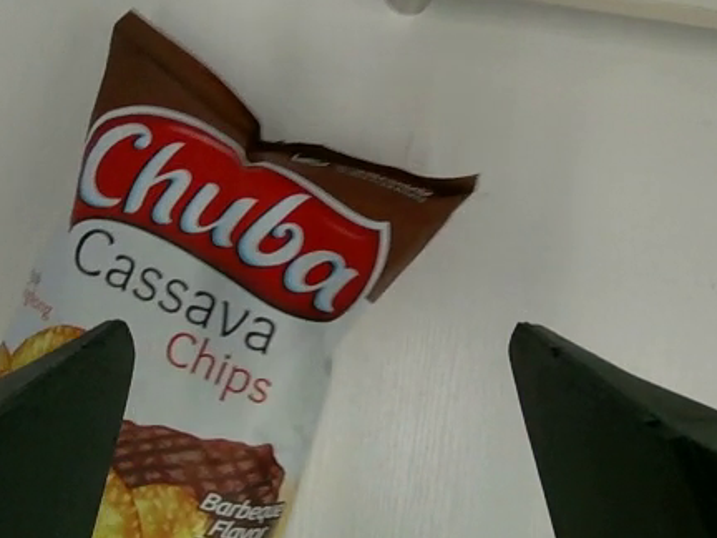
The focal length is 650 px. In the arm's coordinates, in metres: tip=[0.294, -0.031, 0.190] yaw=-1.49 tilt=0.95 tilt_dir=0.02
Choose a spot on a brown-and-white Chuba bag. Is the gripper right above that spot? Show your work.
Brown-and-white Chuba bag: at (199, 289)
Going straight down, the gripper lands at: (307, 323)
Gap right in the image ≈ -0.040 m
Gap up in the image ≈ 0.012 m
Image right, in the arm's axes = (cos(yaw), sin(yaw)) = (cos(-1.49), sin(-1.49)) = (0.081, -0.997)
Image up, in the arm's axes = (-sin(yaw), cos(yaw)) = (0.997, 0.081)
Move = gap right × image right + gap up × image up = -0.040 × (0.081, -0.997) + 0.012 × (0.997, 0.081) = (0.009, 0.041) m
Goal = tip + move = (0.294, -0.031) + (0.009, 0.041) = (0.303, 0.010) m
Distance to move = √(0.009² + 0.041²) = 0.042 m
Lined up (within 0.02 m)? 0.042 ≥ 0.02, so no
